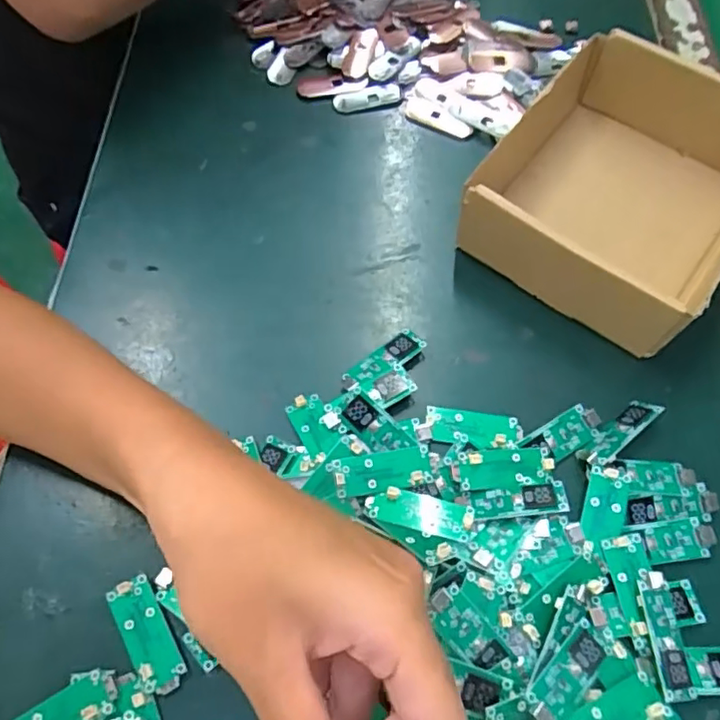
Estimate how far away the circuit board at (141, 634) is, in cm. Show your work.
Endpoints: (125, 581), (170, 693)
True span ≈ 5.4 cm
Span in pixels = √((170 - 125)² + (693 - 581)²) = 121 px
Focal length ≈ 580 px
Depth = focal length × true span / span in pixels = 580 × 5.4 / 121 = 25.9 cm
